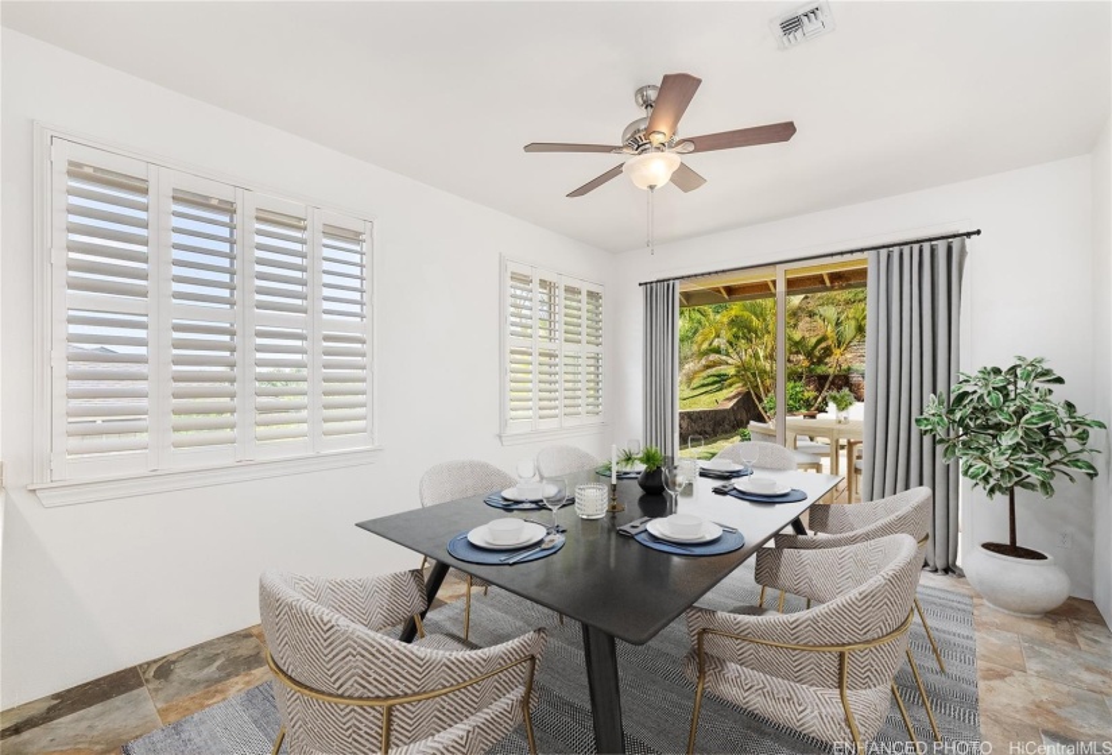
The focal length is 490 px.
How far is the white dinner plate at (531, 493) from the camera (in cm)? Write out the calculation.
Opposite edges: (501, 494), (560, 491)
Actual span ≈ 25.5 cm
Apparent span = √((560 − 501)² + (494 − 491)²) = 59 px
Depth = focal length × actual span / apparent span = 490 × 25.5 / 59 = 211.8 cm
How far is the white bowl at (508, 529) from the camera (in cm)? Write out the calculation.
Opposite edges: (486, 531), (524, 531)
Actual span ≈ 12.2 cm
Apparent span = 524 − 486 = 38 px
Depth = focal length × actual span / apparent span = 490 × 12.2 / 38 = 157.3 cm
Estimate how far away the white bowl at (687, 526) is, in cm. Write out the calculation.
Opposite edges: (665, 523), (704, 524)
Actual span ≈ 12.8 cm
Apparent span = √((704 − 665)² + (524 − 523)²) = 39 px
Depth = focal length × actual span / apparent span = 490 × 12.8 / 39 = 160.8 cm
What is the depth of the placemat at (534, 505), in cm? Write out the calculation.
Opposite edges: (483, 500), (573, 504)
Actual span ≈ 37.7 cm
Apparent span = √((573 − 483)² + (504 − 500)²) = 90 px
Depth = focal length × actual span / apparent span = 490 × 37.7 / 90 = 205.3 cm
